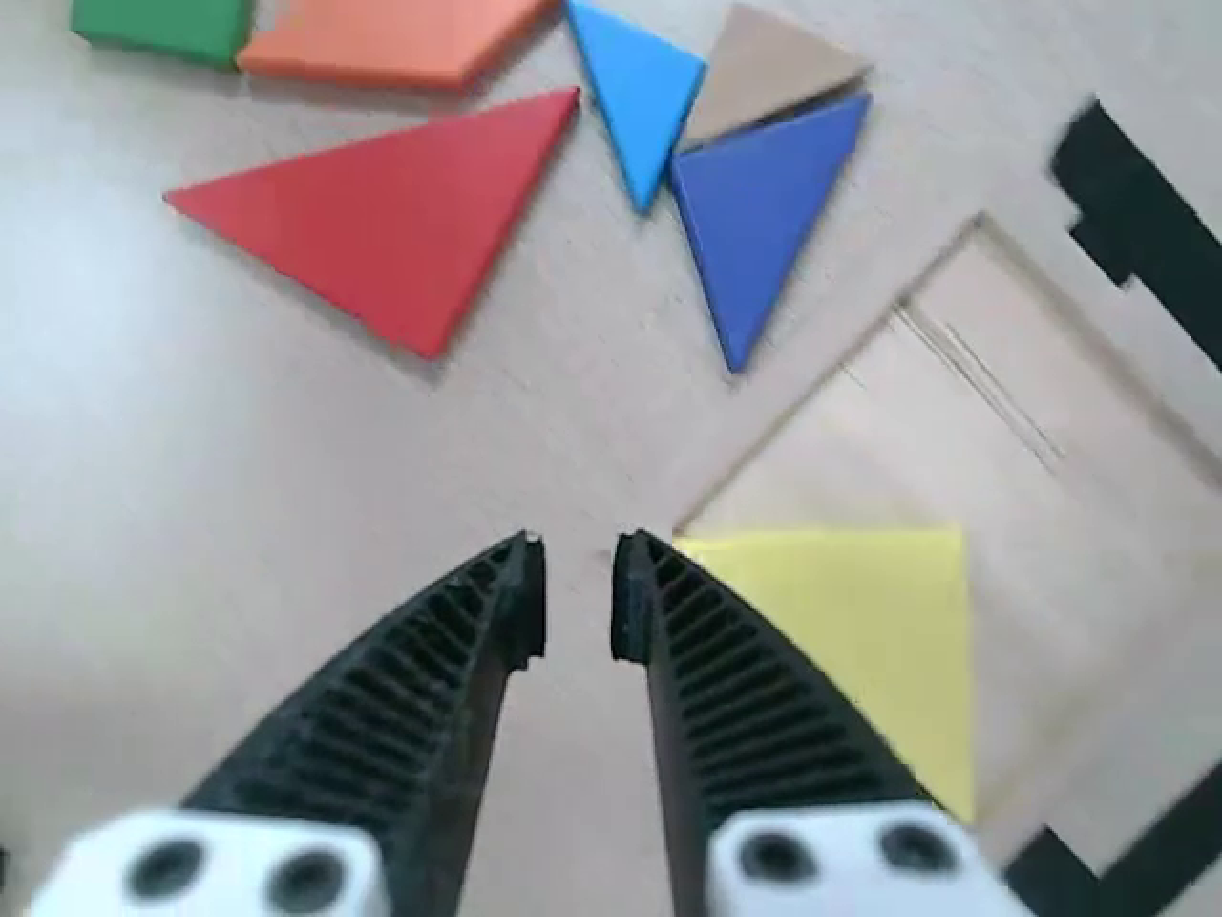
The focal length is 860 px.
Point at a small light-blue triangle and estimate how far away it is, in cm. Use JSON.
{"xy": [636, 86], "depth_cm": 19.5}
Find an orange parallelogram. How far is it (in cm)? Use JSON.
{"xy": [382, 39], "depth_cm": 19.2}
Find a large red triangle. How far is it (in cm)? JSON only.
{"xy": [392, 211], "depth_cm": 19.8}
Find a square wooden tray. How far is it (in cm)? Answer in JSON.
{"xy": [1108, 574], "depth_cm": 20.9}
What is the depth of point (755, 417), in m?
0.200
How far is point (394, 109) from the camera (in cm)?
19.9
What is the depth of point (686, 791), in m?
0.086
